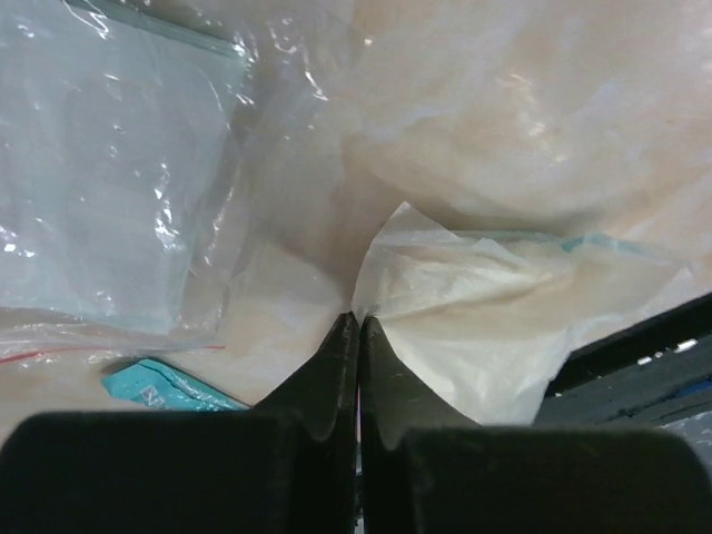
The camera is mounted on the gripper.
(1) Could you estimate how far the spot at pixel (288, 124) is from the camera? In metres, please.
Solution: Roughly 0.099 m
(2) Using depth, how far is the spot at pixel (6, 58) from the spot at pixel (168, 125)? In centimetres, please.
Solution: Roughly 2.7 cm
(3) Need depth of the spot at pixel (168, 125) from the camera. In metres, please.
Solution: Roughly 0.095 m
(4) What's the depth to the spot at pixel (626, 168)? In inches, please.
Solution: Roughly 4.9 in
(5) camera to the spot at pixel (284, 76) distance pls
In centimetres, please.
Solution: Roughly 9.0 cm
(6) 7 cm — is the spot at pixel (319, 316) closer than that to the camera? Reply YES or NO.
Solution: NO
